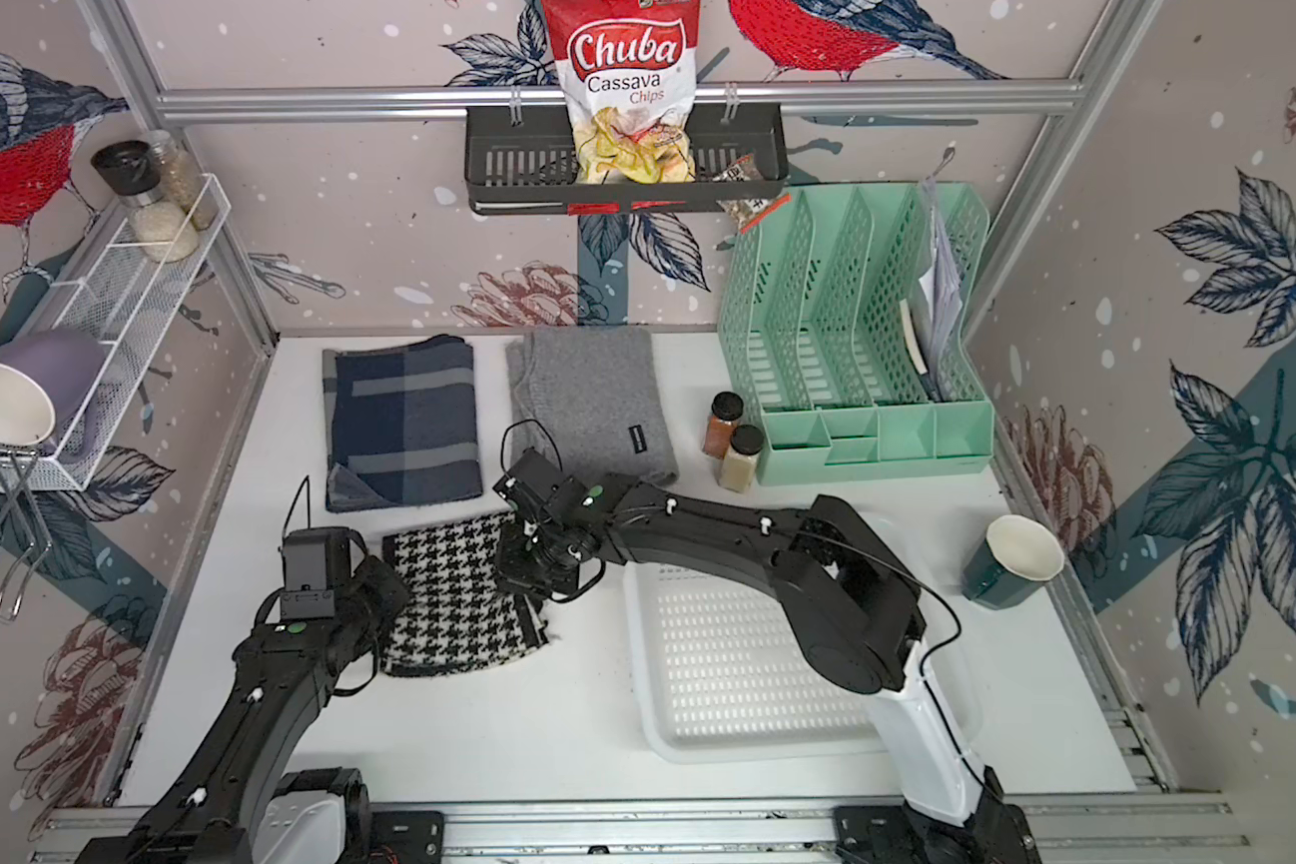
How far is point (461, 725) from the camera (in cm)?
85.4
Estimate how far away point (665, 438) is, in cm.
104.4
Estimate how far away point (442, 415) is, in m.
1.106
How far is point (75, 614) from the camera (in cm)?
84.0
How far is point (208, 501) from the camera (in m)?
1.090
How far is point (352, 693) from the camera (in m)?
0.700
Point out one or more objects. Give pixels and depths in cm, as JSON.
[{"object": "navy plaid folded scarf", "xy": [400, 419], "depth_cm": 109.4}, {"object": "purple white cup", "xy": [24, 390], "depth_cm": 61.5}, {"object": "green plastic file organizer", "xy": [843, 314], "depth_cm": 111.3}]
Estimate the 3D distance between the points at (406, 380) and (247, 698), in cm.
65.5
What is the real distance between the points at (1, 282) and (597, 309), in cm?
81.1
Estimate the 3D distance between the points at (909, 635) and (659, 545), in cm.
20.9
